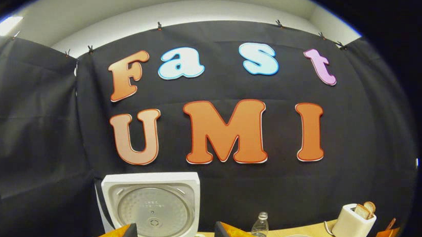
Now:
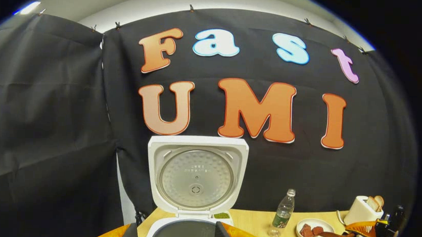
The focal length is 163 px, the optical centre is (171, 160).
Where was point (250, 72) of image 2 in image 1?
[215, 91]
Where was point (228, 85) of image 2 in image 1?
[193, 110]
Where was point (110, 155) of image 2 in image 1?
[87, 185]
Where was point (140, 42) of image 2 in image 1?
[110, 68]
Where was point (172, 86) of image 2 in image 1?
[139, 115]
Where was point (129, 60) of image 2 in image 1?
[101, 87]
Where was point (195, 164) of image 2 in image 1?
[148, 200]
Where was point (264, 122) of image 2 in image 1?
[233, 144]
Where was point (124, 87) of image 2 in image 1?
[97, 116]
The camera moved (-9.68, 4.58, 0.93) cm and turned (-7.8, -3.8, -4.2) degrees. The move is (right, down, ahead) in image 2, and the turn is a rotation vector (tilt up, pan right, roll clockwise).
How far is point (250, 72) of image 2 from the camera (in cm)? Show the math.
Same point in image 1: (215, 91)
Lens distortion: too large to triangulate
Depth ≈ 58.8 cm
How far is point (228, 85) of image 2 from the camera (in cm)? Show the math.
Same point in image 1: (193, 110)
Lens distortion: too large to triangulate
Depth ≈ 65.5 cm
